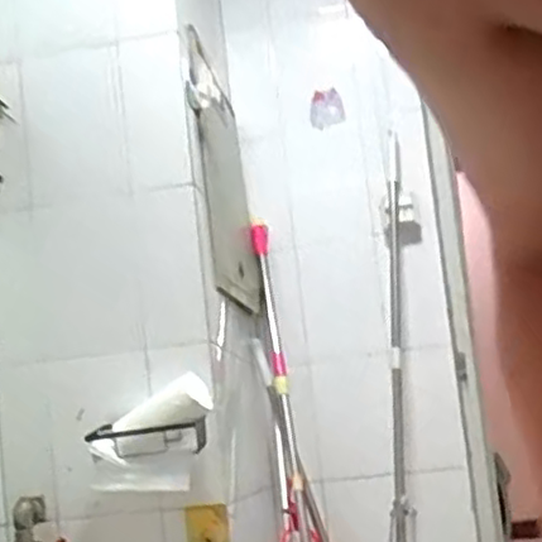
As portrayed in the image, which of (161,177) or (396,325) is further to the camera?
(396,325)

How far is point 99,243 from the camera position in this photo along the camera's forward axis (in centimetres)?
175.0

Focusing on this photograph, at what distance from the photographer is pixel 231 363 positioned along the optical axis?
1905mm

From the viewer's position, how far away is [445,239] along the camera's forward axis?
209.7cm

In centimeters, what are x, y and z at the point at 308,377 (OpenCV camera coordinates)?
(10.2, 28.4, 206.7)

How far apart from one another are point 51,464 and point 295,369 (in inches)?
30.28

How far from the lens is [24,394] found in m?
1.517

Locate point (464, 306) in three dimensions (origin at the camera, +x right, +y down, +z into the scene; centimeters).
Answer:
(50.2, 9.8, 206.7)

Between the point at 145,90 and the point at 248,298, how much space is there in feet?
2.028

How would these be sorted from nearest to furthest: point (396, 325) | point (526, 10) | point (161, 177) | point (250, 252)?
1. point (526, 10)
2. point (161, 177)
3. point (396, 325)
4. point (250, 252)

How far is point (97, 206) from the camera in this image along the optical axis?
1761 mm

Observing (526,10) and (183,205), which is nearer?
(526,10)

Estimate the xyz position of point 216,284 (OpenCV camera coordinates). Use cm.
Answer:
(-11.5, 3.3, 166.4)

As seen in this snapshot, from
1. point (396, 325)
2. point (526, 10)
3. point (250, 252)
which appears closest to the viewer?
point (526, 10)

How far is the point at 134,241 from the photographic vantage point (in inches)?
71.55

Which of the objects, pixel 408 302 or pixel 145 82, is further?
pixel 408 302

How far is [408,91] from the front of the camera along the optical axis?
2.206 m

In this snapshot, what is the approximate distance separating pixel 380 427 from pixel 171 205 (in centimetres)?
81.3

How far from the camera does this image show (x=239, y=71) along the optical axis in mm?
2249

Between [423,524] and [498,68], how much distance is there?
1.653 m

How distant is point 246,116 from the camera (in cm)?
220.9

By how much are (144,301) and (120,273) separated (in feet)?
0.268

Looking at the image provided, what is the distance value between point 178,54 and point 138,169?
0.276 metres
